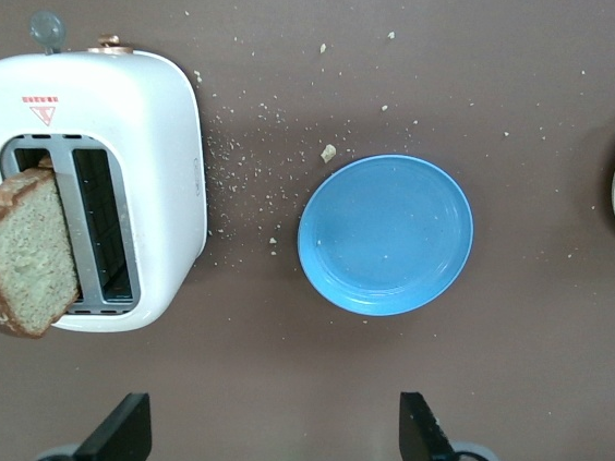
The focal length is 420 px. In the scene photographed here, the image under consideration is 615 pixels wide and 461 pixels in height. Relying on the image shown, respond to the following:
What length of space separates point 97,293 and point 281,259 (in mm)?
220

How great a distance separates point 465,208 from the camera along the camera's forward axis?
1.534 ft

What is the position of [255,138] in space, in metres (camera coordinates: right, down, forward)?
(-0.056, -0.098, 0.458)

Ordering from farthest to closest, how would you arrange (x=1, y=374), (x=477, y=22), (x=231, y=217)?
1. (x=1, y=374)
2. (x=231, y=217)
3. (x=477, y=22)

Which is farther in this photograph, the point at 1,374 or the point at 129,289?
the point at 1,374

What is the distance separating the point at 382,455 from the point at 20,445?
55.5 centimetres

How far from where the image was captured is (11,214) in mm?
268

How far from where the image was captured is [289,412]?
607 mm

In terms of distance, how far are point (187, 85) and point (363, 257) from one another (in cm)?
27.1

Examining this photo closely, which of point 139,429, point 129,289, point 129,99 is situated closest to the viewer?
point 139,429

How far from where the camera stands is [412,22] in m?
0.417

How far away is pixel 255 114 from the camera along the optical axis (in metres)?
0.448

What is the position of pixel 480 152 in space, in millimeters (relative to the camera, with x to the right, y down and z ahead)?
(189, -86, 466)

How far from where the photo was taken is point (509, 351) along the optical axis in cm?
57.0

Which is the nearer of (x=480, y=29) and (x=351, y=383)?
(x=480, y=29)

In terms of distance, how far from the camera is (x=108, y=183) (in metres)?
0.359

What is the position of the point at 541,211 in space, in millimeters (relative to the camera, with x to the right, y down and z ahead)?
(273, -21, 494)

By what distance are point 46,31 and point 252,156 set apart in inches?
8.68

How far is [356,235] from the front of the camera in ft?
1.629

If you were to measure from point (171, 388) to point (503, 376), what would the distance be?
18.39 inches

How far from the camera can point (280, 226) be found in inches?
19.54

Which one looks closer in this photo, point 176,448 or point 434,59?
point 434,59

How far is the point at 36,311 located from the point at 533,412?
0.649 metres
